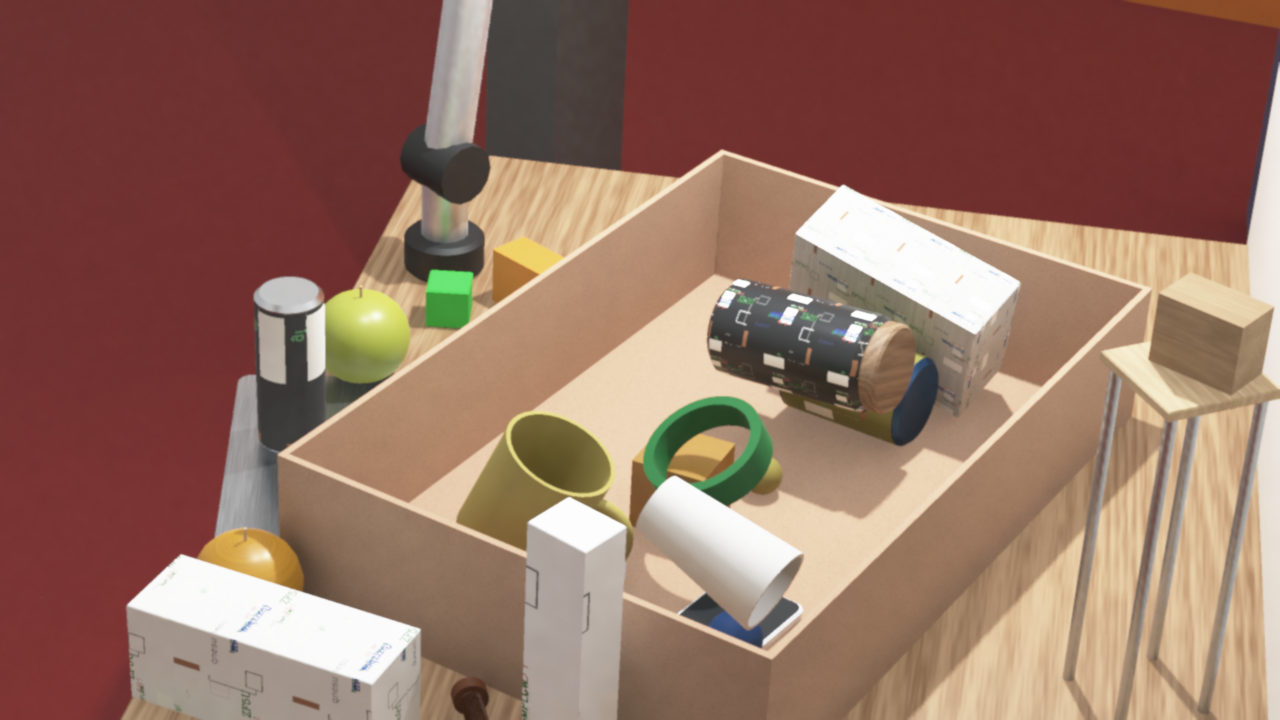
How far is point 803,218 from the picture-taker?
2.33 meters

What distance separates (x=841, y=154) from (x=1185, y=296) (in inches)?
105.31

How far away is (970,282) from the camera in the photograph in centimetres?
216.6

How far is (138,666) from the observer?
185.4 centimetres

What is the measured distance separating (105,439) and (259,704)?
6.055 feet

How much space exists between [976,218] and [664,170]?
1847mm

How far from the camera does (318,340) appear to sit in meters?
2.10

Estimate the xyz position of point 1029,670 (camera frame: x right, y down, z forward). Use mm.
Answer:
(275, 219, 1942)

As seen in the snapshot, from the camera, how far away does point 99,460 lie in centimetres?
356.4

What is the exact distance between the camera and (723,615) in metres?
1.90

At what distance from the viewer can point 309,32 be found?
4741 millimetres

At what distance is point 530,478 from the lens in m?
1.87

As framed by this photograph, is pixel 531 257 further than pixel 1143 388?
Yes

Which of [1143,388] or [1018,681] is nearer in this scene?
[1143,388]

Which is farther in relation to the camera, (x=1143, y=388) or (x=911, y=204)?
(x=911, y=204)

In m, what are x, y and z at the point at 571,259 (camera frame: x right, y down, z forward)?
(-0.054, -0.080, 2.181)

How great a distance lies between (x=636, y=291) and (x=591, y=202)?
25.0cm
